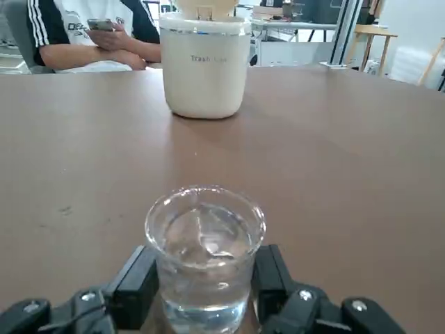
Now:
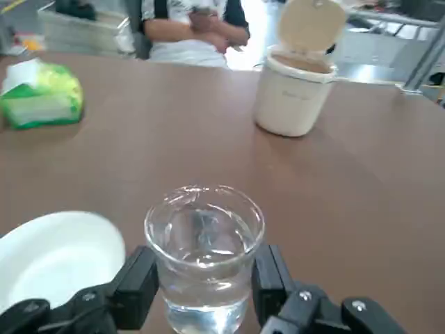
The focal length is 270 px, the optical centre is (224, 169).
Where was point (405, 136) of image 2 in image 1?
[347, 100]
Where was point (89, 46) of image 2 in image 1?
out of view
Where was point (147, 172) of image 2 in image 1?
out of view
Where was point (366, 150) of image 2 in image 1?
[312, 118]
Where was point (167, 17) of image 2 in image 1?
[67, 43]
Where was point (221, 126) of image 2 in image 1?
[125, 123]
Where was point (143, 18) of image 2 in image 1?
[37, 45]
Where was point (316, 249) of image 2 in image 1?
[283, 247]
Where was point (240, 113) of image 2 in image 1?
[152, 107]
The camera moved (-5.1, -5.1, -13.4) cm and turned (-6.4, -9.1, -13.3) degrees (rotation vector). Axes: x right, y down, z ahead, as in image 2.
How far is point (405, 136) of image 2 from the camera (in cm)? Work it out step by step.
Same point in image 1: (347, 100)
Lens distortion: small
Without the rotation = (347, 100) rotated by (6.4, 9.1, 13.3) degrees = (427, 98)
Disparity in y = 98 - 136 = -38 px
Pixels from centre = 98 - 169 = -71 px
Depth = (focal length * move down - pixels from centre * move ahead) / disparity = (270 * (-5.1) - (-71) * (-13.4)) / (-38) = (-1377 - 951.4) / (-38) = -2328.4 / (-38) = 61.3 cm
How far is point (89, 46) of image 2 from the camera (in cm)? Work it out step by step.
Same point in image 1: out of view, so can't triangulate
Estimated depth ≈ 152.3 cm
